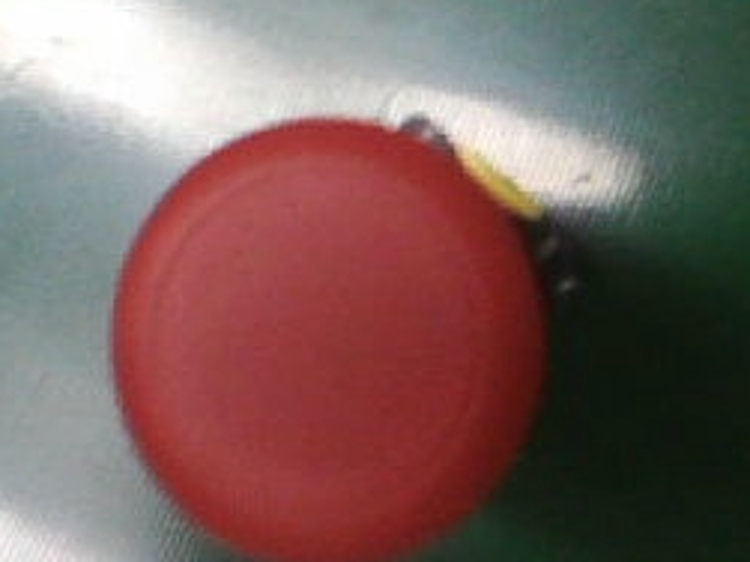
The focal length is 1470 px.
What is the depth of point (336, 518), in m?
0.126
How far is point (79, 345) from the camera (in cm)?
20.7
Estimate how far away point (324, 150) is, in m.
0.131
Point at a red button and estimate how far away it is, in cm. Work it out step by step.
Position in the image: (333, 321)
Opposite edges: (173, 188), (483, 499)
Apparent size = sqrt((483 - 173)^2 + (499 - 188)^2) = 439 px
Physical size: about 3.9 cm
Distance from the camera = focal length * physical size / apparent size = 1470 * 3.9 / 439 = 13.1 cm
